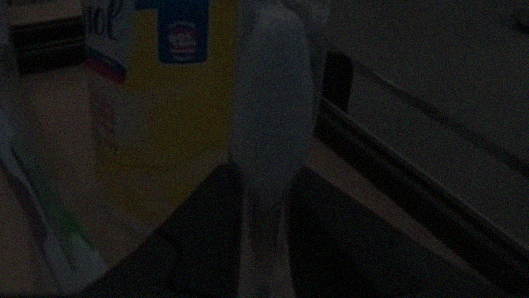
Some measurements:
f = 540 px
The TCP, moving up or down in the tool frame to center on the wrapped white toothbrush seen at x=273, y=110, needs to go 2cm up.
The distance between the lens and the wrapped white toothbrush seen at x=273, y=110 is 9cm.
